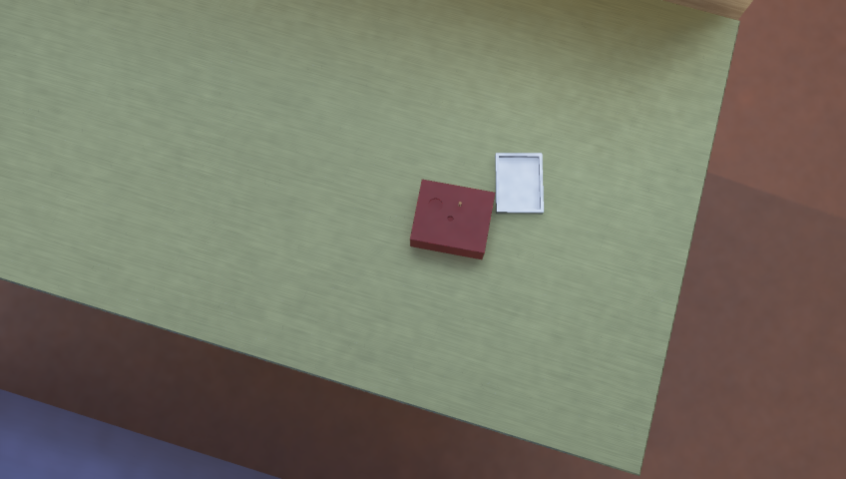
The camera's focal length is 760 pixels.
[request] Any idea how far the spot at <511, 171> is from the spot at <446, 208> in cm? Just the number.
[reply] 13.4
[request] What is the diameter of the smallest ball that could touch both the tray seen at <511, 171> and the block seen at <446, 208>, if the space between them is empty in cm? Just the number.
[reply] 0.5
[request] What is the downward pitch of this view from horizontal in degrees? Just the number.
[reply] 76
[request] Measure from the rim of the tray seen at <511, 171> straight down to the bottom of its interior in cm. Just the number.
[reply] 0.8
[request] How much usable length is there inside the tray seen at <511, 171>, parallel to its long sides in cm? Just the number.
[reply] 8.7
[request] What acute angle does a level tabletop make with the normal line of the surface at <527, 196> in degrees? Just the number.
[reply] 90
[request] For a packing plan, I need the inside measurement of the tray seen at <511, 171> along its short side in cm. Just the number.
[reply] 6.4
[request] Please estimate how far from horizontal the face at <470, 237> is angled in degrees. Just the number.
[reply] 0
